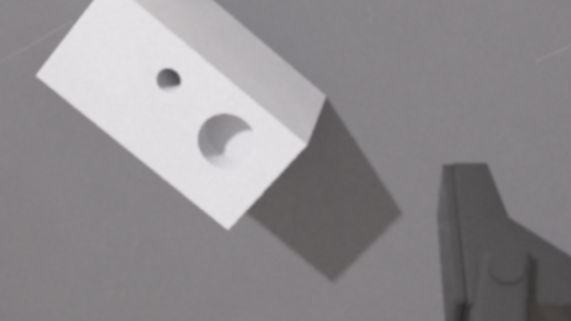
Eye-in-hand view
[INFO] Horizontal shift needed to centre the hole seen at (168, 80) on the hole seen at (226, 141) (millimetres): 30
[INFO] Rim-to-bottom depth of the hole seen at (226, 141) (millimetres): 12
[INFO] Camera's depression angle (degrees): 66
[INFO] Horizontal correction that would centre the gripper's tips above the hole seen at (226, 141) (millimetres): 66
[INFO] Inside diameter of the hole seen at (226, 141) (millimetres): 22
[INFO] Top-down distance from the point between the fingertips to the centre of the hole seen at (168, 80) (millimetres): 66
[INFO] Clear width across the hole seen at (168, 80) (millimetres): 9
